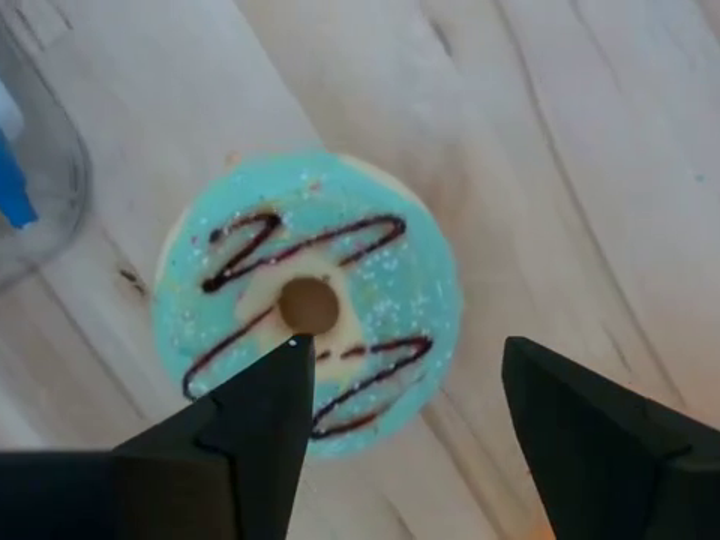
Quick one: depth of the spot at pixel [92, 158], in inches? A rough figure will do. 6 in
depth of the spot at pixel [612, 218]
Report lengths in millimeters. 151 mm
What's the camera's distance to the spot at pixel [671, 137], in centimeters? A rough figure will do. 15 cm
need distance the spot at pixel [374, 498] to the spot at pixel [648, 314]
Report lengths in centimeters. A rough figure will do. 11 cm
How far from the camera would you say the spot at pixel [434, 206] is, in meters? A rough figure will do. 0.15 m
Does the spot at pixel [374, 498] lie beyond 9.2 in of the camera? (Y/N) N
